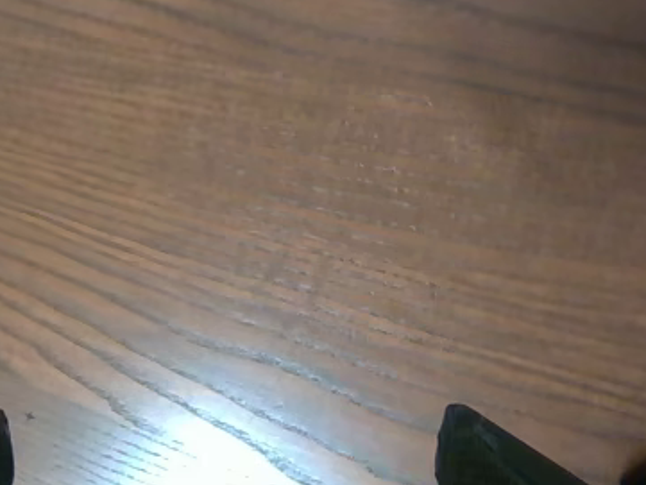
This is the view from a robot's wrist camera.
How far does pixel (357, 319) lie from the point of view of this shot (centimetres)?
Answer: About 27.1 centimetres.
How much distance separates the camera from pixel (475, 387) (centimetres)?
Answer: I'd say 26.2 centimetres.
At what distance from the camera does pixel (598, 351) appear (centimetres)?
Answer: Around 25.7 centimetres.
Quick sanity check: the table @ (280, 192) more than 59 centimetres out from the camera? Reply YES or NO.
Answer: NO.
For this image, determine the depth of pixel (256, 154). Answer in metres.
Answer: I'd estimate 0.282 metres.
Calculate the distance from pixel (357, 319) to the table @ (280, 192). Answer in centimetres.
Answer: Roughly 6.9 centimetres.
